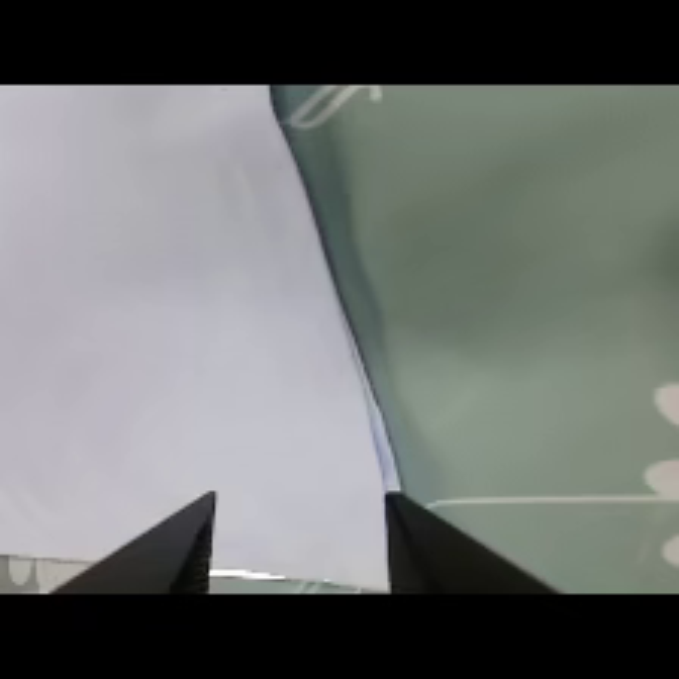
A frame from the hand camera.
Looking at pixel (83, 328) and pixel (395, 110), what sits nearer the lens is pixel (395, 110).
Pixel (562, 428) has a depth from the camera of 0.191 meters.
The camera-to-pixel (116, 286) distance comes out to 0.256 meters.
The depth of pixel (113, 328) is 0.265 meters.
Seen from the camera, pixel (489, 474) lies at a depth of 0.208 meters.
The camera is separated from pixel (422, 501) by 0.223 meters.
